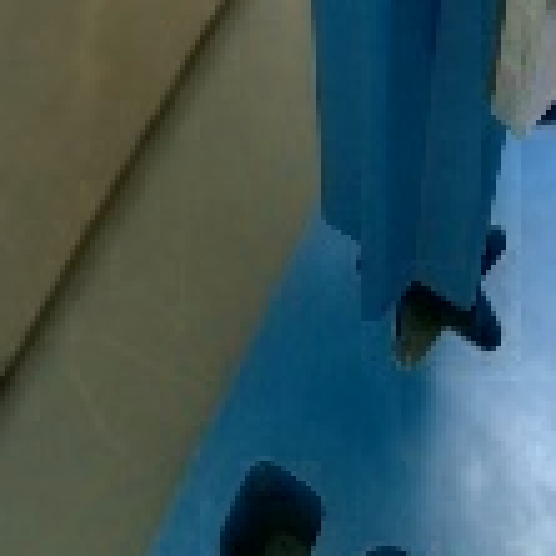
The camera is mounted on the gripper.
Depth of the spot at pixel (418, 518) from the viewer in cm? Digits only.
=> 20.9
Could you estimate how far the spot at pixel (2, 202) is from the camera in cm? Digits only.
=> 28.1
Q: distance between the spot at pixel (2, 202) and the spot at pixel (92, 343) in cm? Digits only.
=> 4.8
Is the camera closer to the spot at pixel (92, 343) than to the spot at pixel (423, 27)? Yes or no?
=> no
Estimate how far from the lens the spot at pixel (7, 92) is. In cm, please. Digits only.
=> 28.0
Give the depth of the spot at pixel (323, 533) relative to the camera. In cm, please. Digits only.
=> 21.0
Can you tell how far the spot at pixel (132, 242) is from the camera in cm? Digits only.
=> 30.8
